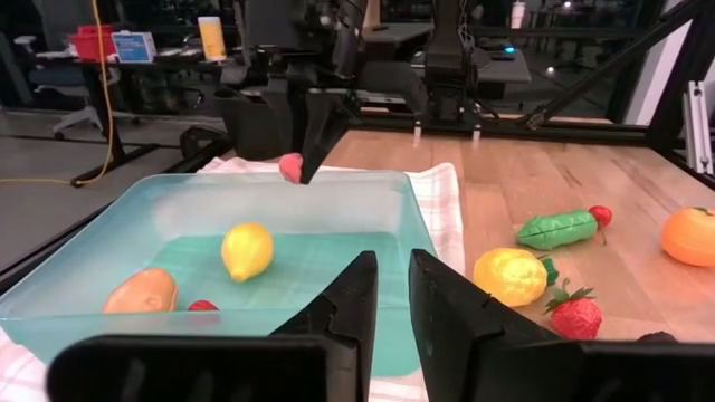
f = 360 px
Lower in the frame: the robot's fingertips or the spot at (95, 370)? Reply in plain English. The spot at (95, 370) is lower in the frame.
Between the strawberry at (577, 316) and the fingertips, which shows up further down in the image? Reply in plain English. In the image, the strawberry at (577, 316) appears further down.
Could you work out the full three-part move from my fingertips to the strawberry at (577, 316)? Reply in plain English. The fingertips will meet the strawberry at (577, 316) after a gripper-frame move of 14.0 centimetres right, 10.4 centimetres down and 11.3 centimetres forward.
